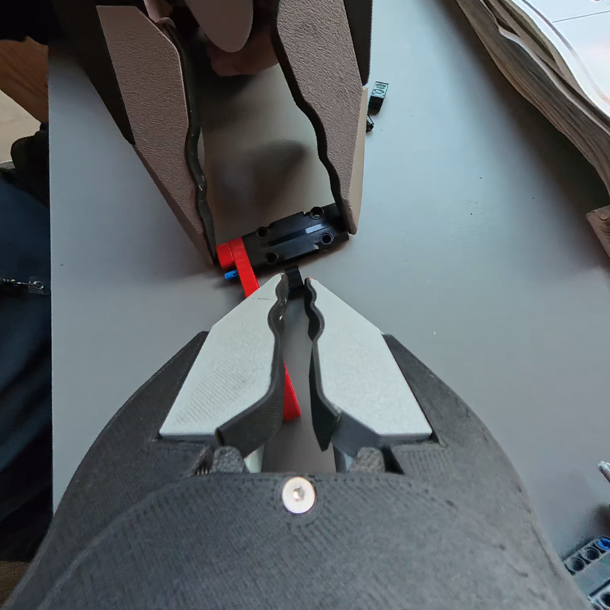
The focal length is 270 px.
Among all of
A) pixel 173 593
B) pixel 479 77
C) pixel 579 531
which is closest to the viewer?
pixel 173 593

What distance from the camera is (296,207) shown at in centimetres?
16.3

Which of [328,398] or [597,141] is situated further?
[597,141]

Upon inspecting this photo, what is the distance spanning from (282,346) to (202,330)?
0.152ft

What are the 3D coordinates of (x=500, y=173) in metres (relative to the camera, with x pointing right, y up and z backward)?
(0.112, 0.076, -0.162)

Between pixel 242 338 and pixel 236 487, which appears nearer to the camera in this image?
pixel 236 487

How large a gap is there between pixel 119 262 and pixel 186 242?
0.042 m

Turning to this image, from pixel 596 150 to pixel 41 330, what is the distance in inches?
13.21

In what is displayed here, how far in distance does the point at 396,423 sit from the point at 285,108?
190 mm

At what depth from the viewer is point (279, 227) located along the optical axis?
0.502 ft

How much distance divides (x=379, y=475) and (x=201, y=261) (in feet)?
0.471

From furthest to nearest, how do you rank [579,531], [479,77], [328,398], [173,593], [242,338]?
[479,77] > [579,531] > [242,338] > [328,398] > [173,593]

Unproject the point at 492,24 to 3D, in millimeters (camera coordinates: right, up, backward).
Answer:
(111, 167, -168)

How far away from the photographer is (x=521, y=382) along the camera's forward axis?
143 millimetres

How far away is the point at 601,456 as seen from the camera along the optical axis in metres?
0.136

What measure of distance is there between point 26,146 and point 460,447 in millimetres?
435

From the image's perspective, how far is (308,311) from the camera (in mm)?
133

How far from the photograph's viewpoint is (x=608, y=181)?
140 mm

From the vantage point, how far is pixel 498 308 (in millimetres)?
149

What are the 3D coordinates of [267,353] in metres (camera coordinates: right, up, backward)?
(-0.012, -0.015, -0.087)

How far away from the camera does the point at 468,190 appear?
161 millimetres

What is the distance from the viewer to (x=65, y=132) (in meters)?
0.177
